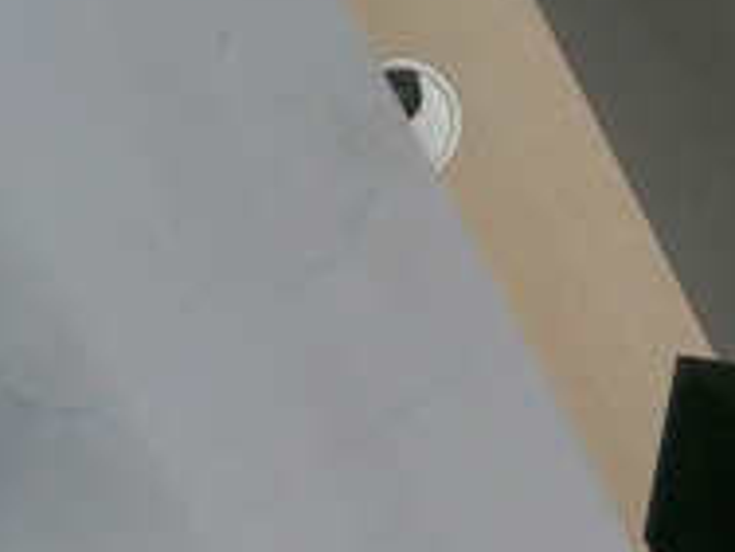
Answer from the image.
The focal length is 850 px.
**Question:** Of the spot at (604, 362) and the spot at (721, 158), which has the smaller depth?
**Answer:** The spot at (604, 362)

**Question:** Does the spot at (48, 193) fall at a range of less than 0.43 m from the camera? Reply YES or NO.
**Answer:** YES

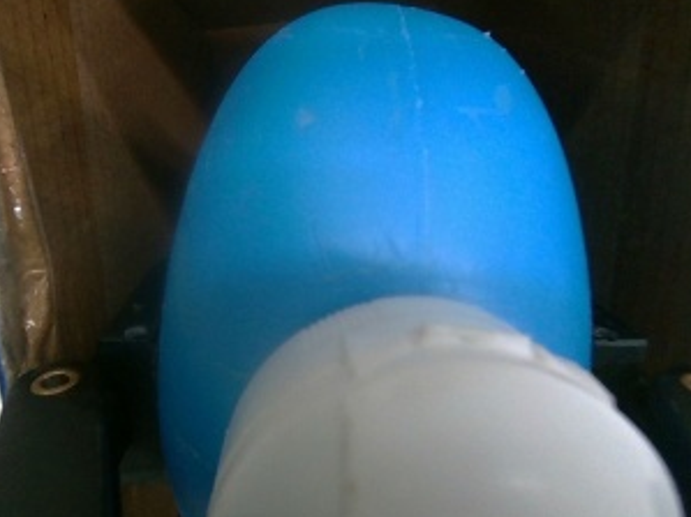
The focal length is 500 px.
**Question:** Does the spot at (400, 238) fall at a range of less than 0.1 m from the camera? Reply YES or NO.
**Answer:** YES

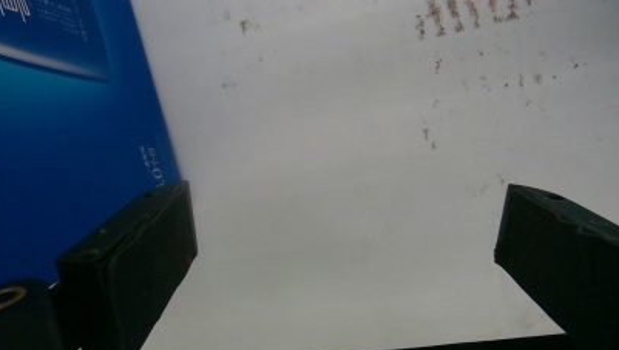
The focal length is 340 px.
**Question:** Does the box at (51, 127) fall at a range of less than 0.23 m from the camera? Reply YES or NO.
**Answer:** YES

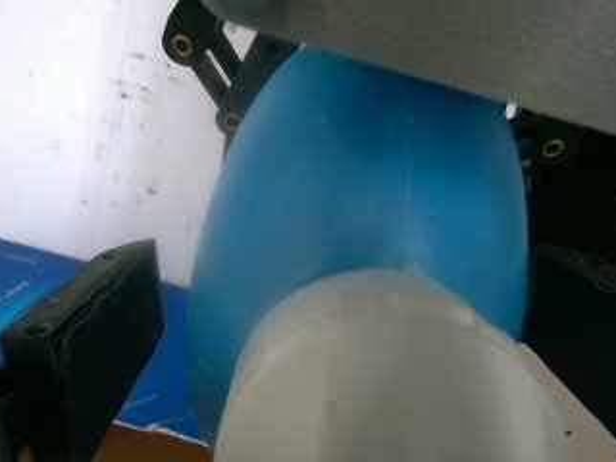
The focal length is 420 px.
**Question:** Does the white cap at (372, 376) fall at a range of less than 0.11 m from the camera? Reply YES or NO.
**Answer:** YES

